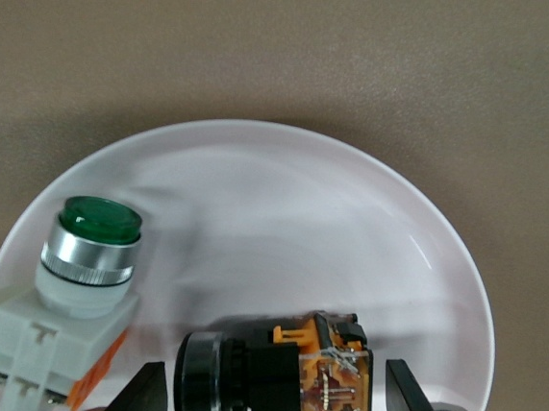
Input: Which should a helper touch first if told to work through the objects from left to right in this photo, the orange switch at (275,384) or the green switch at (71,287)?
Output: The green switch.
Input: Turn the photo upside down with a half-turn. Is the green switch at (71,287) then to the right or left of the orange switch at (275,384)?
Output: Right.
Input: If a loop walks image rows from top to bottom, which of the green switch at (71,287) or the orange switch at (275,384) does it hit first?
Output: The green switch.
